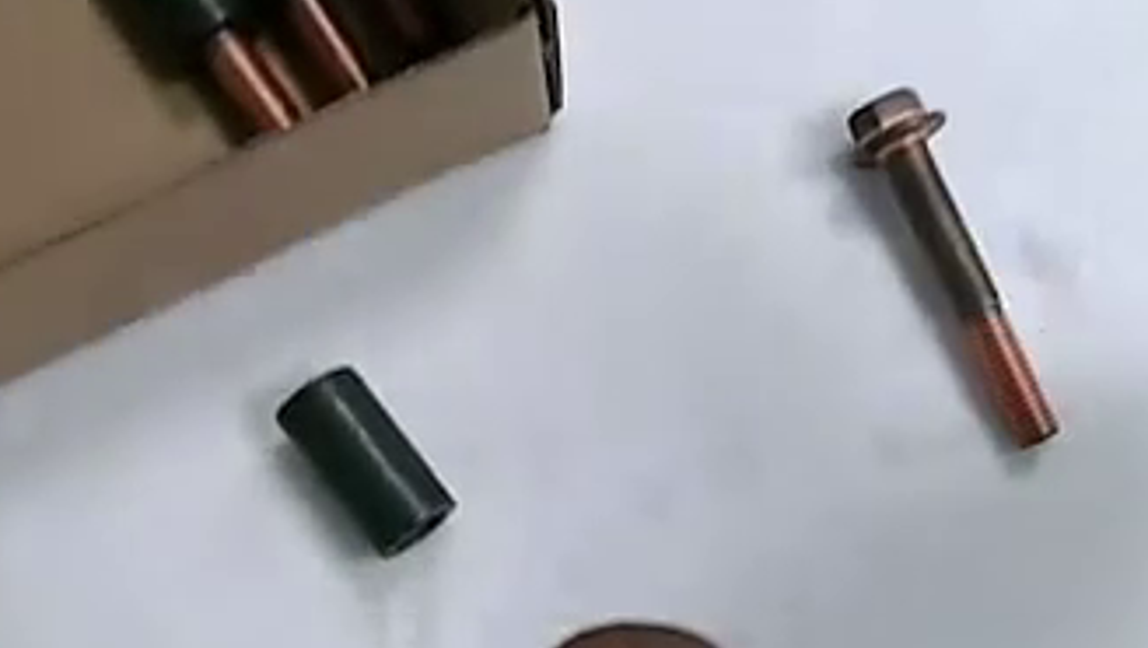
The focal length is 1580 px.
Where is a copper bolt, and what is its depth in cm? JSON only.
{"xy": [894, 127], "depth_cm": 29.1}
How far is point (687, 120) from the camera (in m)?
0.302
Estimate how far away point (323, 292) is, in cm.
29.5
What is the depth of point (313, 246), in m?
0.295
